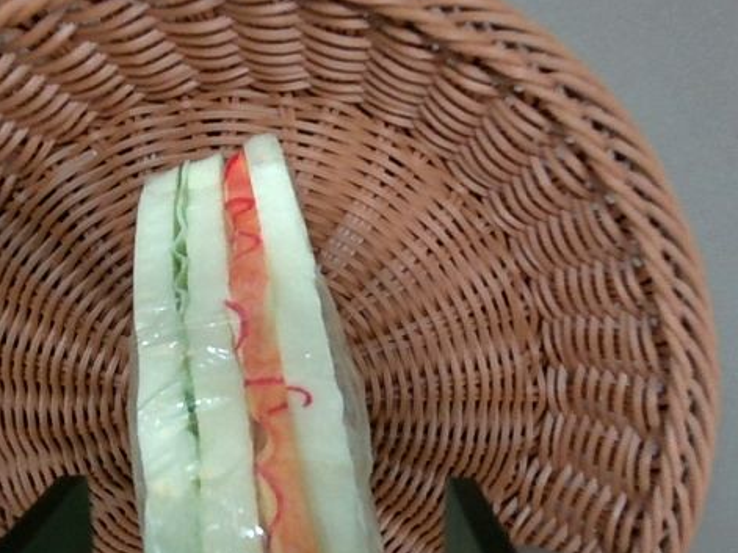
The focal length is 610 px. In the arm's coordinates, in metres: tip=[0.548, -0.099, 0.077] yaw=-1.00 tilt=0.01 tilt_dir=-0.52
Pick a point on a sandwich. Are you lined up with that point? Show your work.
Sandwich: at (243, 411)
Where the gripper would land: (272, 487)
Error right in the image ≈ -0.005 m
Error up in the image ≈ 0.029 m
Image right, in the arm's axes = (cos(yaw), sin(yaw)) = (cos(-1.00), sin(-1.00)) = (0.540, -0.841)
Image up, in the arm's axes = (-sin(yaw), cos(yaw)) = (0.841, 0.540)
Move = error right × image right + error up × image up = -0.005 × (0.540, -0.841) + 0.029 × (0.841, 0.540) = (0.022, 0.020) m
Goal = tip + move = (0.548, -0.099) + (0.022, 0.020) = (0.570, -0.079) m
Length of the move = √(0.022² + 0.020²) = 0.030 m
Lined up (within 0.02 m)? 0.030 ≥ 0.02, so no
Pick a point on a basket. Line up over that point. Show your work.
Basket: at (517, 223)
Where the gripper would land: (272, 487)
Error right in the image ≈ 0.081 m
Error up in the image ≈ 0.068 m
Image right, in the arm's axes = (cos(yaw), sin(yaw)) = (cos(-1.00), sin(-1.00)) = (0.540, -0.841)
Image up, in the arm's axes = (-sin(yaw), cos(yaw)) = (0.841, 0.540)
Move = error right × image right + error up × image up = 0.081 × (0.540, -0.841) + 0.068 × (0.841, 0.540) = (0.101, -0.031) m
Goal = tip + move = (0.548, -0.099) + (0.101, -0.031) = (0.649, -0.130) m
Length of the move = √(0.101² + (-0.031)²) = 0.106 m
Lined up before moving (within 0.02 m)? 0.106 ≥ 0.02, so no
